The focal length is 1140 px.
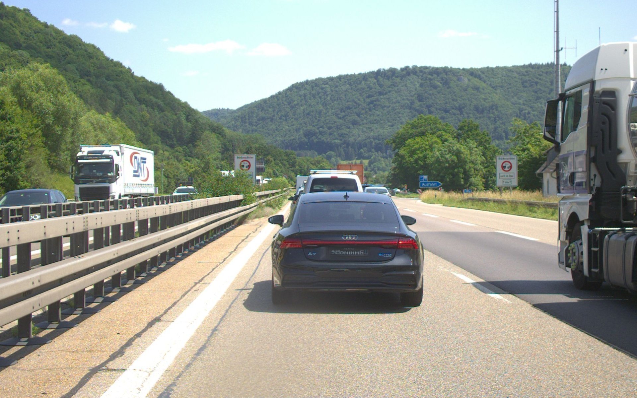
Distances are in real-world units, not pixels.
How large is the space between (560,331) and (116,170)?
5822 cm

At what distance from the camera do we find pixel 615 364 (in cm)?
984

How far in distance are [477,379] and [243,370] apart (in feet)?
6.13

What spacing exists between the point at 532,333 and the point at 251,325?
2.98 metres

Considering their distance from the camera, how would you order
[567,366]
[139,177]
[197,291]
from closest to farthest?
[567,366] → [197,291] → [139,177]

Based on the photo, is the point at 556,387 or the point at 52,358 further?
the point at 52,358

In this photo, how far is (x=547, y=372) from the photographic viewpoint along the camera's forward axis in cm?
939

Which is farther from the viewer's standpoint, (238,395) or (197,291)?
(197,291)

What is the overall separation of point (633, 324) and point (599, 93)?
4.43 metres

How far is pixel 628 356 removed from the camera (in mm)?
10314

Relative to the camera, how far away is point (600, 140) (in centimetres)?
1583

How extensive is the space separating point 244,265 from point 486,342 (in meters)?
10.5

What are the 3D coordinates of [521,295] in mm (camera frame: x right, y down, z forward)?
(2866, 1390, 15909)

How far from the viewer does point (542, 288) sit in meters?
17.0

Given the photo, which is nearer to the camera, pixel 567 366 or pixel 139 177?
pixel 567 366

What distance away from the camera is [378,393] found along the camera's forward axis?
827 cm

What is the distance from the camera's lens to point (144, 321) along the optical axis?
1247 centimetres

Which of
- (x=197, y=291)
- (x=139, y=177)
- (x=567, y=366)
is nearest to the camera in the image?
(x=567, y=366)

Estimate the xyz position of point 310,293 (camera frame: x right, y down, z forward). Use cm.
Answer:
(-7, 112, 1304)

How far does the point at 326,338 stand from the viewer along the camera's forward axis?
11029 millimetres

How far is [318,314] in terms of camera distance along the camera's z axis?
43.8 ft

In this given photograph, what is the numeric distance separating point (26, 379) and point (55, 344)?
1918 millimetres

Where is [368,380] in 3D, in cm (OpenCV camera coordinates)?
(40, 142, 876)
